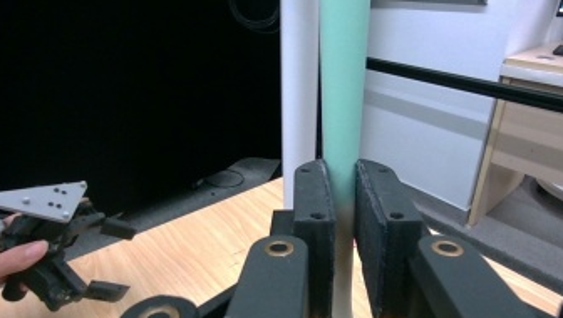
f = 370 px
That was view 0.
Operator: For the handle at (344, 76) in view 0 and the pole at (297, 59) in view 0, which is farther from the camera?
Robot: pole
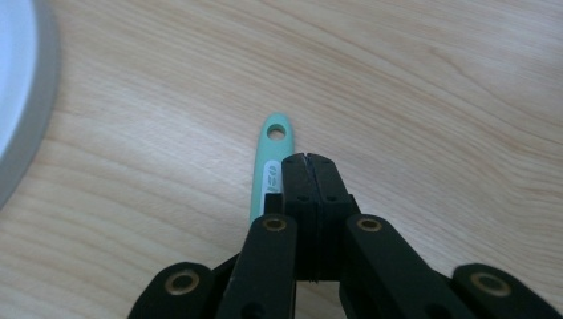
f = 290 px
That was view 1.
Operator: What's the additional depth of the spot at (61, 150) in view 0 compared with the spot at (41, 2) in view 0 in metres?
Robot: 0.18
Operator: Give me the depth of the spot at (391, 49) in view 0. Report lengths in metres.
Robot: 1.65
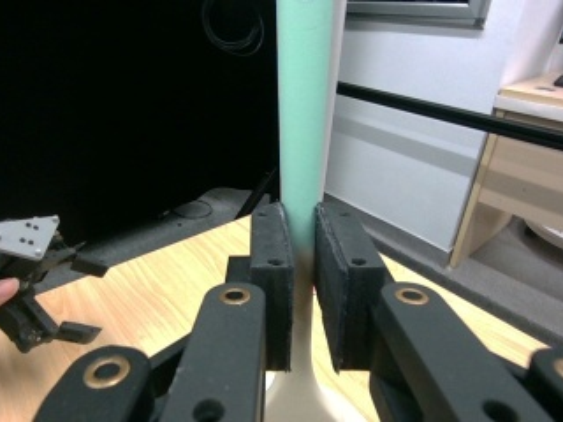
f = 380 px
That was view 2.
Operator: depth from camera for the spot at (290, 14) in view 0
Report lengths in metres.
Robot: 0.17
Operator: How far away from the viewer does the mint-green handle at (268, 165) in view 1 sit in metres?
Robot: 0.09
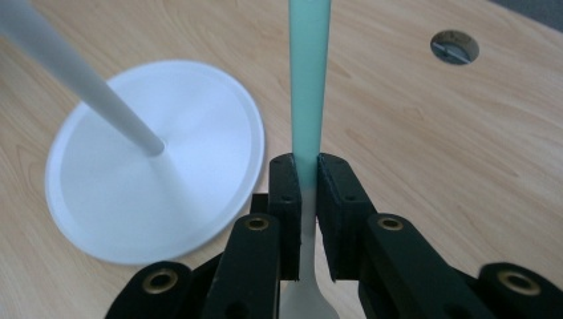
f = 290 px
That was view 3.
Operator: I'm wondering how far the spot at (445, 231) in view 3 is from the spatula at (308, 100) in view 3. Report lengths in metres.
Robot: 0.21
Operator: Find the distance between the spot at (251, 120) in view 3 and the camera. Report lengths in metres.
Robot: 0.28
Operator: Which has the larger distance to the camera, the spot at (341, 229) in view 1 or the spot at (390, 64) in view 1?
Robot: spot at (390, 64) in view 1
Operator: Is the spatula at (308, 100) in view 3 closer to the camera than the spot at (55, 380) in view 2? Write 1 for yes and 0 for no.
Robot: 1
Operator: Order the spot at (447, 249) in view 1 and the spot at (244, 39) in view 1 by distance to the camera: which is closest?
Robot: spot at (447, 249) in view 1
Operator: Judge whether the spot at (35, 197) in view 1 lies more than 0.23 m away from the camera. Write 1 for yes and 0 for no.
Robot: 0
